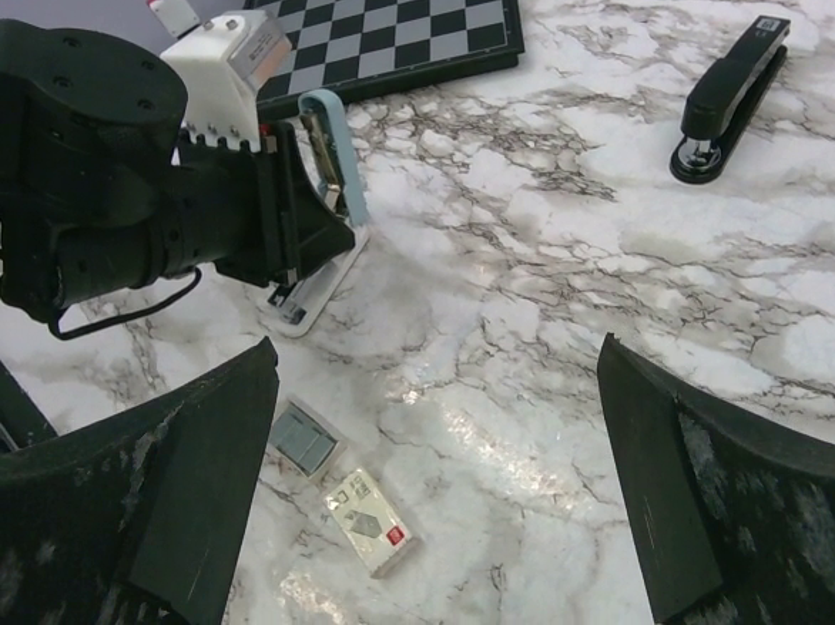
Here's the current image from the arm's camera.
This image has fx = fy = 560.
How far do I shift left or right to line up with the stapler at [723, 101]?
177 millimetres right.

Along the direction of approach, how far does the stapler at [723, 101] lie ahead of the tips?
238 millimetres.

